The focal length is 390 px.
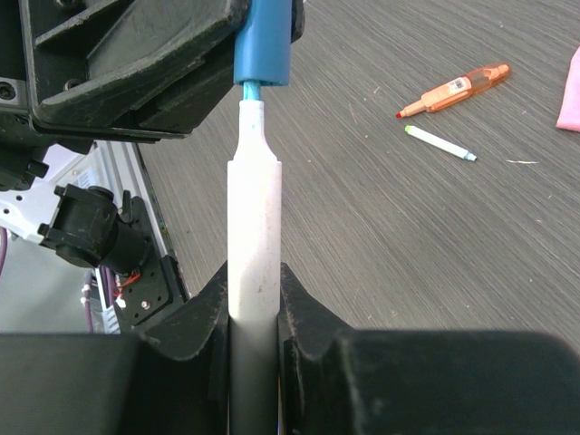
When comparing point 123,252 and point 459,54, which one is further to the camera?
point 123,252

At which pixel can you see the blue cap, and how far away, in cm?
(263,45), 8.2 cm

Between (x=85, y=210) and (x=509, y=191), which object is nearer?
(x=509, y=191)

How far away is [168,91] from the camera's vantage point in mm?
115

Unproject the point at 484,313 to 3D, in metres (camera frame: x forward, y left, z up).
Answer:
(0.340, -0.163, -0.081)

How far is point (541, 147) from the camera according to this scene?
1.242ft

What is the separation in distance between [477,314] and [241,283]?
1.017 ft

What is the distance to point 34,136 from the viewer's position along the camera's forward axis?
7.94 inches

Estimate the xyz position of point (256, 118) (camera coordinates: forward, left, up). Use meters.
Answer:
(0.089, 0.008, 0.023)

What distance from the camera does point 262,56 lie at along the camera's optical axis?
0.083 metres

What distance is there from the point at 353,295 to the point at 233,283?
31.6 centimetres

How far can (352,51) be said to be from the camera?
1.755ft

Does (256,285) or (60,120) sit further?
(60,120)

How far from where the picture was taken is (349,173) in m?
0.455

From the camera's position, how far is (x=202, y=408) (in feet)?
0.197

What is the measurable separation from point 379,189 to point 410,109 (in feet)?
0.324

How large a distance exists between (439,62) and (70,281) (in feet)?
1.967

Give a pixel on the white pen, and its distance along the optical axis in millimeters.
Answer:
(256,227), 90 millimeters

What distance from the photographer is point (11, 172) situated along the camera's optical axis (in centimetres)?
22.3
